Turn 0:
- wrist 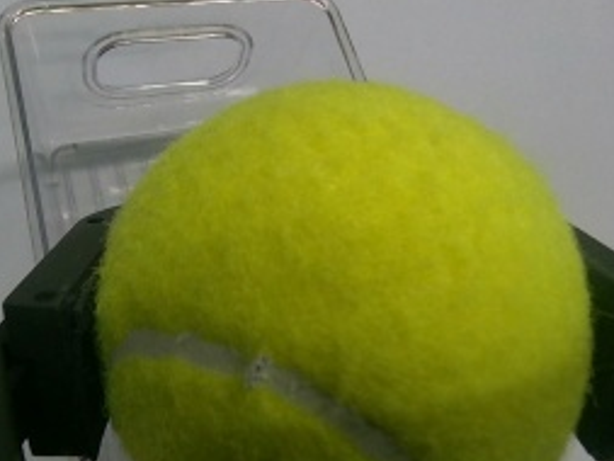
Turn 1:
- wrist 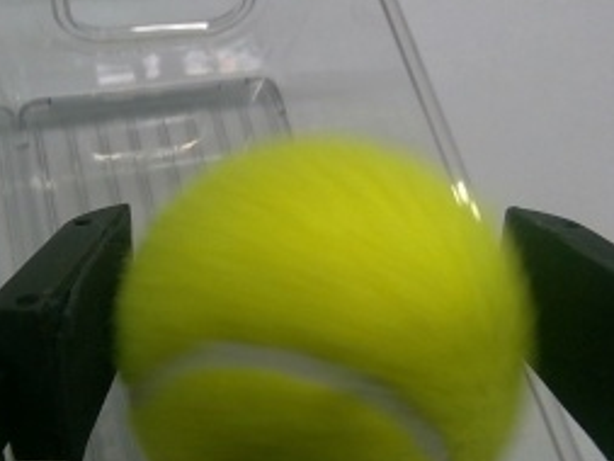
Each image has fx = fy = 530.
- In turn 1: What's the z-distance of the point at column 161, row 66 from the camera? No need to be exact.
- 19 centimetres
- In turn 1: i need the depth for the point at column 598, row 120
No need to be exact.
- 25 centimetres
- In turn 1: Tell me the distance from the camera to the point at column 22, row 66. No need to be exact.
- 18 centimetres
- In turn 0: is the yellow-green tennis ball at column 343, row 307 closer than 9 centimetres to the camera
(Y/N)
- Y
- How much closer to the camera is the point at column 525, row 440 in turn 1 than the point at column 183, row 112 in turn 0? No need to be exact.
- 3 centimetres
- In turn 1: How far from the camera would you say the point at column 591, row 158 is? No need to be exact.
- 24 centimetres
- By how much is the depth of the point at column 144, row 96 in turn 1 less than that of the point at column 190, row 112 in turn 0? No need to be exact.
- 3 centimetres
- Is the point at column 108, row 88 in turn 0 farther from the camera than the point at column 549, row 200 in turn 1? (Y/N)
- N
